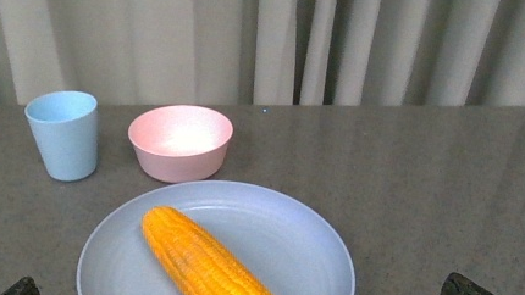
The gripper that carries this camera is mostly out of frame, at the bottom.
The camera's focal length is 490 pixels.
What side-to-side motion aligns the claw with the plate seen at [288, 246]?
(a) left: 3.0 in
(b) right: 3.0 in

(b) right: 3.0 in

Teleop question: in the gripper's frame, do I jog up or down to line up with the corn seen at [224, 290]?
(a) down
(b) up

(a) down

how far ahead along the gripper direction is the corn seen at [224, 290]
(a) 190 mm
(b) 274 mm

(a) 190 mm

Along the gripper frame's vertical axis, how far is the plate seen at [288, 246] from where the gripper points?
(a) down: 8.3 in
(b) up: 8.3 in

(a) down: 8.3 in

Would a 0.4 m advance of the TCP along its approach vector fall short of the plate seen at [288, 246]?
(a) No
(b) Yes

(a) No

